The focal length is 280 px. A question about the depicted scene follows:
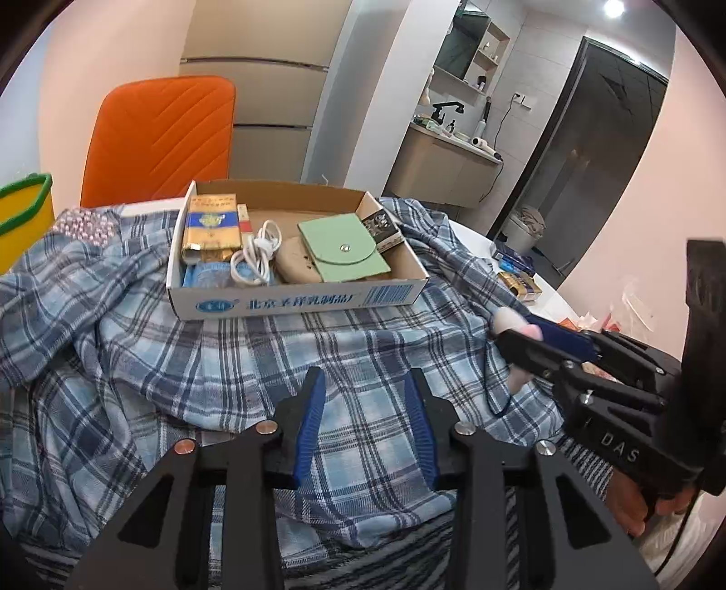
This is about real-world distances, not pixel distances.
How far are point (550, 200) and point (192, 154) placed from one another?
363.5 cm

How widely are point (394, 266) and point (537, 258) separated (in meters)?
3.371

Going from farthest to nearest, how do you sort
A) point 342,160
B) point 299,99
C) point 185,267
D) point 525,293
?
point 342,160 > point 299,99 > point 525,293 > point 185,267

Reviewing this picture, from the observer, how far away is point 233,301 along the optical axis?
20.3 centimetres

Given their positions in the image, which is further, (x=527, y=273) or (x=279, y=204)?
(x=527, y=273)

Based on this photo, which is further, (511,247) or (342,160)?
(511,247)

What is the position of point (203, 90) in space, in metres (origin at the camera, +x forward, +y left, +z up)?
(0.353, 0.305, 0.409)

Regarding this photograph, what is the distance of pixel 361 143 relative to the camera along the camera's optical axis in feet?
3.581

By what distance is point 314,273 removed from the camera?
26.1 centimetres

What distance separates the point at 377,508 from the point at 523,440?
6.01 inches

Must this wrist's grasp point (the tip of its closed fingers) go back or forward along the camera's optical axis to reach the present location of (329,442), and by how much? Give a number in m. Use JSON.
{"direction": "forward", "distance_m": 0.039}

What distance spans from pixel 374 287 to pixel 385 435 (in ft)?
0.422

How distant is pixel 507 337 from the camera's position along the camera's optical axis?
14.4 centimetres

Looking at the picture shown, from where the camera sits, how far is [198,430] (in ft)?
0.480

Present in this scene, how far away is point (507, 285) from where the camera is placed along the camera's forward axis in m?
0.383

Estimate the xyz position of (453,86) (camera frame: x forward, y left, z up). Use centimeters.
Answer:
(138.2, -61.6, 146.2)

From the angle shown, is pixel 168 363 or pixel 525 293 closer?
pixel 168 363

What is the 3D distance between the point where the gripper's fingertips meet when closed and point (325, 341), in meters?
0.097

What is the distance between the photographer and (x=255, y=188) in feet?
1.020

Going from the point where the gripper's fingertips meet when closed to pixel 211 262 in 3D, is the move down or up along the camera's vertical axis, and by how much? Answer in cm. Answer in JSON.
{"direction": "up", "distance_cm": 6.9}

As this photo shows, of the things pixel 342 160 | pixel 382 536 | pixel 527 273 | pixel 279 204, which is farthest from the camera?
pixel 342 160

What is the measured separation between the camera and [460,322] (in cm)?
29.7

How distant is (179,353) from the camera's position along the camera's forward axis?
0.589 feet

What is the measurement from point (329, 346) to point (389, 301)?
0.280 ft

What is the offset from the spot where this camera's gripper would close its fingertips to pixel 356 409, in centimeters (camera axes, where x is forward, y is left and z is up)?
(6.4, 0.4, -4.3)

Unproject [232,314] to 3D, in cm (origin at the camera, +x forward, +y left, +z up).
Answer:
(21.3, 10.6, -1.0)

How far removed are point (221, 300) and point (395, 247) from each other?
0.204 metres
